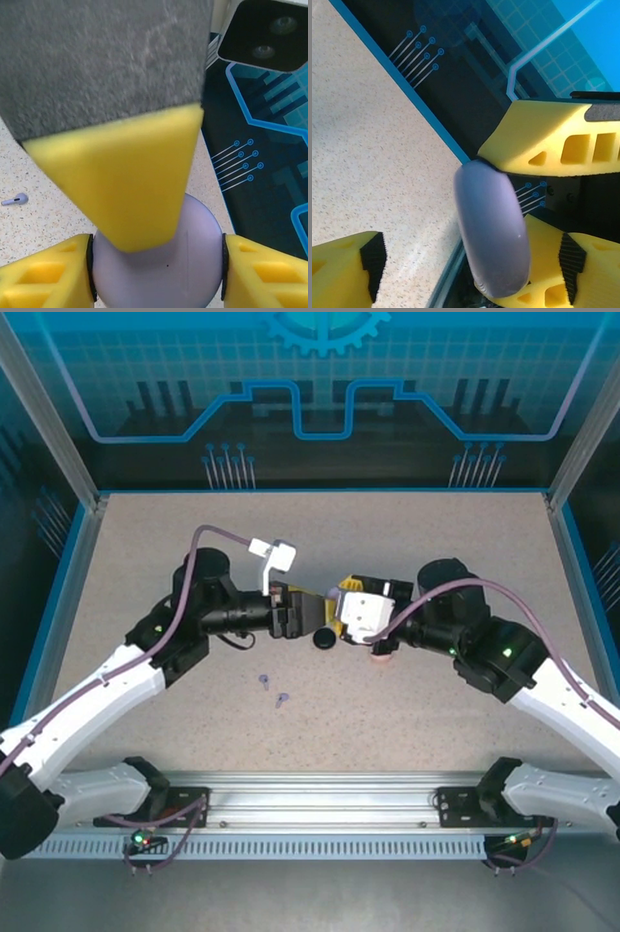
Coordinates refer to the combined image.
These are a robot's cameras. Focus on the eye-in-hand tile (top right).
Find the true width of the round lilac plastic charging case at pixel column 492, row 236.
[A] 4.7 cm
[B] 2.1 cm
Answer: [B] 2.1 cm
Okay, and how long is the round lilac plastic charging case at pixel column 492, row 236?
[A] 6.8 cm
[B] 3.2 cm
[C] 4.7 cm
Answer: [C] 4.7 cm
